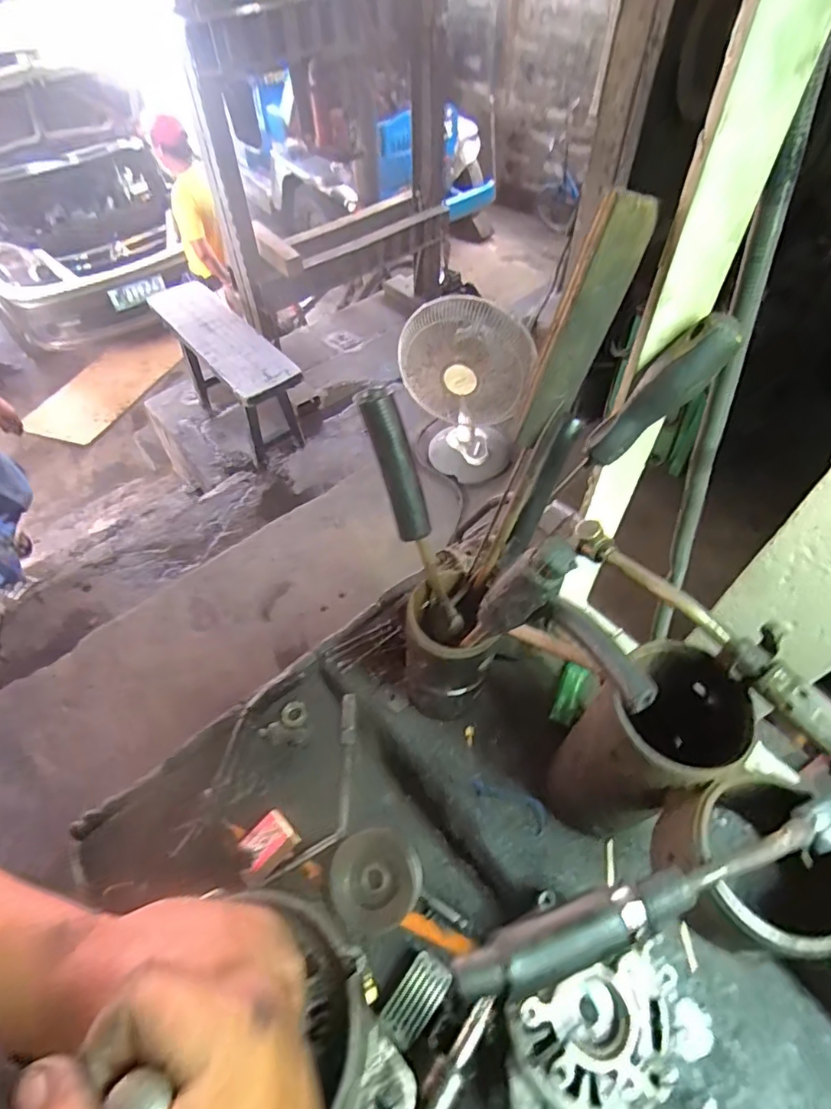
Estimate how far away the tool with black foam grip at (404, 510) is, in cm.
44.3
